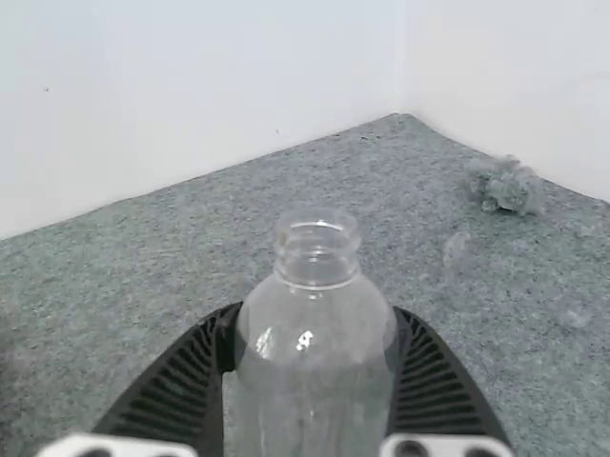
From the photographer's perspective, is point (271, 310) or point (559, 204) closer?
point (271, 310)

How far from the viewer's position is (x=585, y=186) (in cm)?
45.1

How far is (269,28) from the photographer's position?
0.488 m

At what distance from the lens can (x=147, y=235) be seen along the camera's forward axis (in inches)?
16.93

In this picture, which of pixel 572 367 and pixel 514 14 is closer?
pixel 572 367

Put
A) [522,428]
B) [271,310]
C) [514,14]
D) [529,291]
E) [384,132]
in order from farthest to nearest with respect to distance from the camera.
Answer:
[384,132] > [514,14] > [529,291] > [522,428] > [271,310]

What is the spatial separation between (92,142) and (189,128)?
0.331 feet

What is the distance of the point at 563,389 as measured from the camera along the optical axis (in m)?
0.269

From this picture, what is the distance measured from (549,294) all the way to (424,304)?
0.097m

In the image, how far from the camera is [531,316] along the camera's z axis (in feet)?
1.043

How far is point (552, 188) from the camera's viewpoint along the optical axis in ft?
1.508

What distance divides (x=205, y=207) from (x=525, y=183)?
0.319 m

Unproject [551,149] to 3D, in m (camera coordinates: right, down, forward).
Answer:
(0.258, -0.087, 0.469)

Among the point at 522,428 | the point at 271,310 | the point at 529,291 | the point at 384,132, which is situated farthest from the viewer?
the point at 384,132

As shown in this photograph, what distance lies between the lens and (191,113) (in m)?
0.486

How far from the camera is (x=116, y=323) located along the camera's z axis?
33.6 centimetres

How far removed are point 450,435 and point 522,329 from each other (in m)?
0.263

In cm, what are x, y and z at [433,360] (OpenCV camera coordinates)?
(2.8, 3.1, 10.0)

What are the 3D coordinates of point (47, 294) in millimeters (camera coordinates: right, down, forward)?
(-227, 56, 367)

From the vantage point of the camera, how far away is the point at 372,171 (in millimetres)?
512

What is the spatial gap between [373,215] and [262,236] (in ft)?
0.374

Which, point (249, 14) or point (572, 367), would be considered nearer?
point (572, 367)

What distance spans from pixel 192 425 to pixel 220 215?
38.0cm
